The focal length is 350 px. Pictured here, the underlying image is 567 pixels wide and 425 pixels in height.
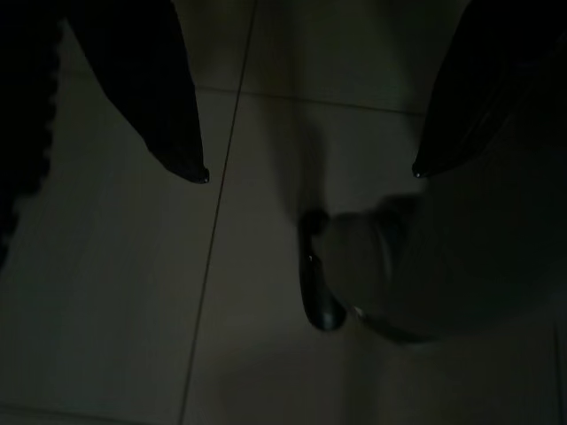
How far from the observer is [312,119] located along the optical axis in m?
0.619

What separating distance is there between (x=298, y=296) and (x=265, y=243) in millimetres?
101

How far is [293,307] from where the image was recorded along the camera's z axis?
561mm

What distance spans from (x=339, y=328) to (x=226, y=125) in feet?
1.281

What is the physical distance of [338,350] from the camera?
0.550 metres

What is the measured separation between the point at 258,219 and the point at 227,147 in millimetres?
136

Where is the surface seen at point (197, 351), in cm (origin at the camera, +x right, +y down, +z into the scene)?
(-13.6, 20.9, 54.7)

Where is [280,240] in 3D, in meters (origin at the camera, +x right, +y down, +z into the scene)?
(-0.005, 0.035, 0.582)

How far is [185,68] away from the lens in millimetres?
80

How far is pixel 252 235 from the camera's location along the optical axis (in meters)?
0.582

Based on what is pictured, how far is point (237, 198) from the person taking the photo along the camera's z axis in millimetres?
590

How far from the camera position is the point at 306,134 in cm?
61.4

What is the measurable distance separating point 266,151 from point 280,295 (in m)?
0.244

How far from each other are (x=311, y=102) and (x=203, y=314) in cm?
40.8

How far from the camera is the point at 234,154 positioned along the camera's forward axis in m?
0.603

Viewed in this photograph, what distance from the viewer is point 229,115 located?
0.614 metres

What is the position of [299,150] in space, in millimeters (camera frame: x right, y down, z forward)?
(27, -118, 610)

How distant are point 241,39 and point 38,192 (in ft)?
1.470
